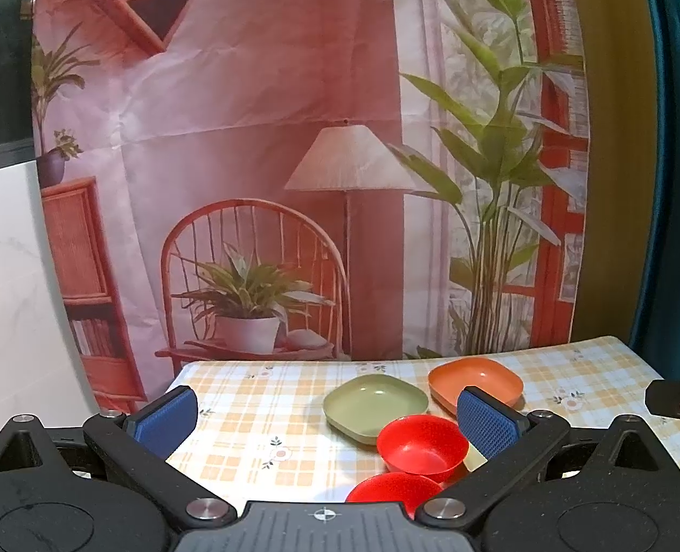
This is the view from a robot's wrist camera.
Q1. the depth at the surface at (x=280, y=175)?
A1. About 738 mm

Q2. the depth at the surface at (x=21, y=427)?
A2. About 73 mm

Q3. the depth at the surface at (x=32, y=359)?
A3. About 872 mm

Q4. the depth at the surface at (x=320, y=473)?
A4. About 486 mm

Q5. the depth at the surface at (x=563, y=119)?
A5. About 659 mm

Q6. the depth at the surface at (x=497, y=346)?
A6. About 818 mm

